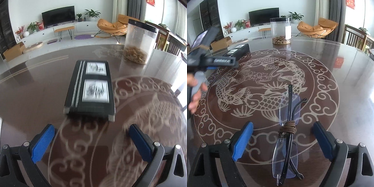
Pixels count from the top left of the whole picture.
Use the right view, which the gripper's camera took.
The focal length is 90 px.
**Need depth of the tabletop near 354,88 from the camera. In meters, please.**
roughly 0.164m

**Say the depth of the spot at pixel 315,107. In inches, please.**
roughly 5.6in

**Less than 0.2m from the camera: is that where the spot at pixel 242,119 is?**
yes

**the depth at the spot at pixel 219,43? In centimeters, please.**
roughly 200.0cm

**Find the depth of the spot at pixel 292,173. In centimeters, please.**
roughly 7.8cm

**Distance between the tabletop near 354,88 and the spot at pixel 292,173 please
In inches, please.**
roughly 8.5in

